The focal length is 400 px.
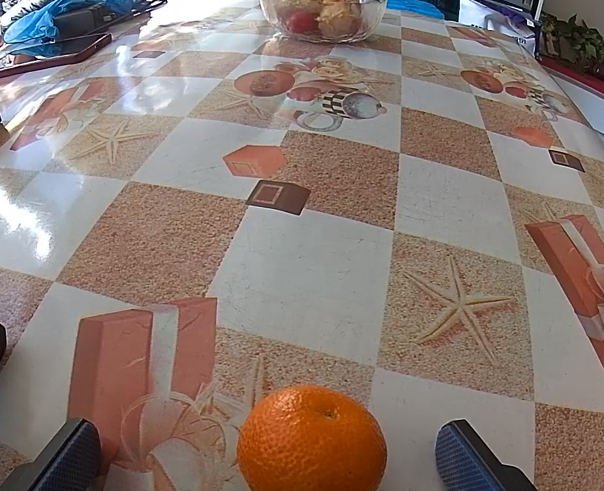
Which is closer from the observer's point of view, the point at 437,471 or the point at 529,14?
the point at 437,471

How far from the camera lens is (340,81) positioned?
0.283 meters

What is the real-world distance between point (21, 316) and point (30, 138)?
0.156 meters

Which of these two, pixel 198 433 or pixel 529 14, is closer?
pixel 198 433

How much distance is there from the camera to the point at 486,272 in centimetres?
15.8

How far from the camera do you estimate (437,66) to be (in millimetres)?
339

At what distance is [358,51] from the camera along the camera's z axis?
34.4 centimetres

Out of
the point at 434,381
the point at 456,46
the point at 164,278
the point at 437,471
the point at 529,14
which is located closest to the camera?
the point at 437,471

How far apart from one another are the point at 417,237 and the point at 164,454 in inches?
5.09

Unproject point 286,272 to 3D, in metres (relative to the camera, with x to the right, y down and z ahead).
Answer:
(-0.006, 0.010, 0.150)

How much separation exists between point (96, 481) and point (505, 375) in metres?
0.139

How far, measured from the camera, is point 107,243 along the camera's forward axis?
0.155 m

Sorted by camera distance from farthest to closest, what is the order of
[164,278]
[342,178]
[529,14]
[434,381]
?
[529,14], [342,178], [164,278], [434,381]

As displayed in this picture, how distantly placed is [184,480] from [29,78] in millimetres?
406

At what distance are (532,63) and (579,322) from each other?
1.321ft

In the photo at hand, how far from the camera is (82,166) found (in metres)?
0.195

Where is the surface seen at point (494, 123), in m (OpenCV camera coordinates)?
(0.141, -0.093, 0.262)

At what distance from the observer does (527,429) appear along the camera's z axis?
0.110 meters

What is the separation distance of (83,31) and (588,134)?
21.17 inches

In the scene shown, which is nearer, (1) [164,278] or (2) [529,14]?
(1) [164,278]

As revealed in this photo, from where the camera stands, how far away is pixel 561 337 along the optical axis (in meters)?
0.137

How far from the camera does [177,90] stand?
10.29 inches

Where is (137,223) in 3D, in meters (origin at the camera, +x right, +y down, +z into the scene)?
(-0.070, -0.011, 0.164)
